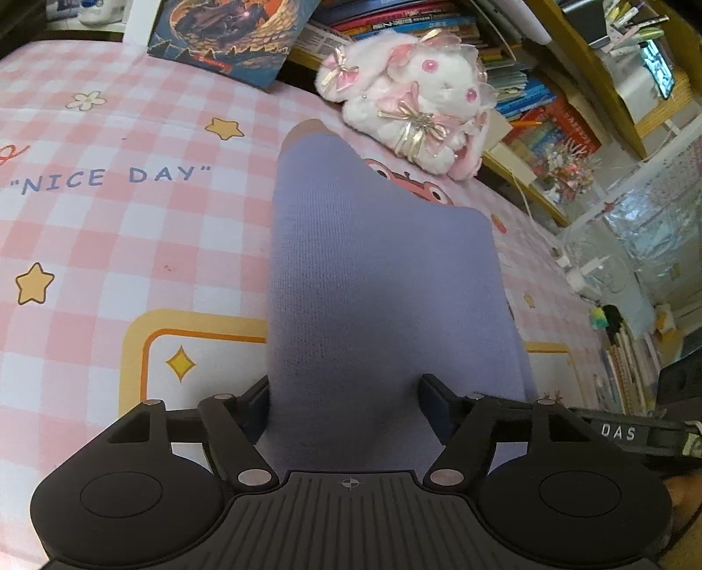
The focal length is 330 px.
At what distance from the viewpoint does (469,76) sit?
0.30 m

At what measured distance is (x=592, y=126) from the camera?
487 mm

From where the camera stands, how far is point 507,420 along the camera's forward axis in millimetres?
81

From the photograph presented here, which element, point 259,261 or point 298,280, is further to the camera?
point 259,261

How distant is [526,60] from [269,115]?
0.52 m

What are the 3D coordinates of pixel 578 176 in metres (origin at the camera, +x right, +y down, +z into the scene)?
(0.496, -0.278, 0.557)

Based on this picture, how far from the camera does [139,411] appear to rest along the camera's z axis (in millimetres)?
78

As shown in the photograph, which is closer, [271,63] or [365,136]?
[271,63]

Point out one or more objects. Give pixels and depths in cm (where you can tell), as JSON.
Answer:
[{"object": "bookshelf", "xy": [505, 53]}, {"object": "plush rabbit", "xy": [417, 101], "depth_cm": 31.7}, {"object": "folded lavender garment", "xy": [373, 281]}, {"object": "pink checked bedsheet", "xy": [132, 246], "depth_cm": 15.3}]

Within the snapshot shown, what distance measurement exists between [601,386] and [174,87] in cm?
72.0

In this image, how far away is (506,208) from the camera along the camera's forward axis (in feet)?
1.73

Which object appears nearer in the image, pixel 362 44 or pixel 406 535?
pixel 406 535

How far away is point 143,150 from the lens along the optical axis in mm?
185

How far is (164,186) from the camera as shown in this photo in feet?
0.60

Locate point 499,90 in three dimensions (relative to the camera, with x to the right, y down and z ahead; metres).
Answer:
(0.258, -0.372, 0.443)

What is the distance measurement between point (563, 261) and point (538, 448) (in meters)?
0.62

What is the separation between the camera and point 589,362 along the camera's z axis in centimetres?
43.7

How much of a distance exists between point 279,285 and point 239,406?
0.06m
